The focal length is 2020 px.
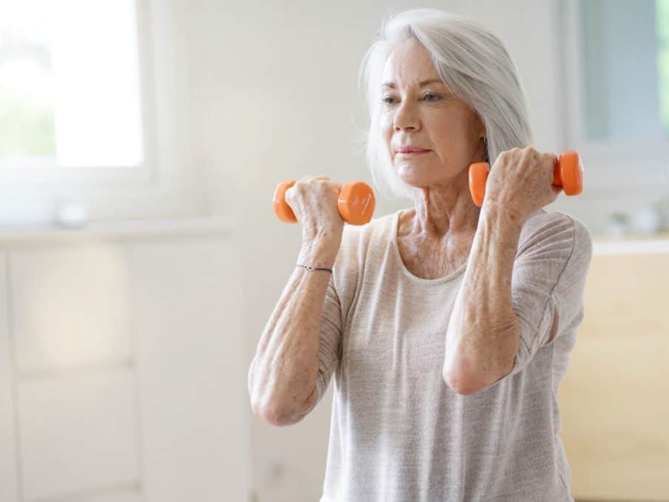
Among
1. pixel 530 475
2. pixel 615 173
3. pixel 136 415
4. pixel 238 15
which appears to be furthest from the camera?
pixel 615 173

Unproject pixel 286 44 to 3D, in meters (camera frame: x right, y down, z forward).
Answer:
(-0.15, -0.66, 6.48)

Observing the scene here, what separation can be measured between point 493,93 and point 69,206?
2759 millimetres

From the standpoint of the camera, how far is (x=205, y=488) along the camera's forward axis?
5.54m

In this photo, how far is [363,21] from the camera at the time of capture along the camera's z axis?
6.71 m

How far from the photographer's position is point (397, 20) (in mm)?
3244

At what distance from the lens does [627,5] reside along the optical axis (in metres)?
7.57

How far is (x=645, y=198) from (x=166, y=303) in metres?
2.64

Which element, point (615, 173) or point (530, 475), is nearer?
point (530, 475)

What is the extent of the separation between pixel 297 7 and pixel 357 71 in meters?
0.31

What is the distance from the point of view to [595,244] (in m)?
6.67

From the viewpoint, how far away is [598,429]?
265 inches

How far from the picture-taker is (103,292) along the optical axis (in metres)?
5.15

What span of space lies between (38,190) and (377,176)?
2.30m

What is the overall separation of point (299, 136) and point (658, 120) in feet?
5.59

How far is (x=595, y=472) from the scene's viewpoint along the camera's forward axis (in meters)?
6.79

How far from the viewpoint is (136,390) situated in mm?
5257

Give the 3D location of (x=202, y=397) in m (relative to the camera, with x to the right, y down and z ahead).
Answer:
(-0.36, 0.40, 5.50)

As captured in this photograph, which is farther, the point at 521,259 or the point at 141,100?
the point at 141,100

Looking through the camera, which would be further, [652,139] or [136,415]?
[652,139]

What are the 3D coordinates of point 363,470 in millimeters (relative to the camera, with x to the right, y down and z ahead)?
(45, 336, 3082)

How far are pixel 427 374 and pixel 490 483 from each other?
0.19 m

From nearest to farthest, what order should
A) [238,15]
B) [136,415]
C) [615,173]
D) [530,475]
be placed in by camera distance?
[530,475]
[136,415]
[238,15]
[615,173]
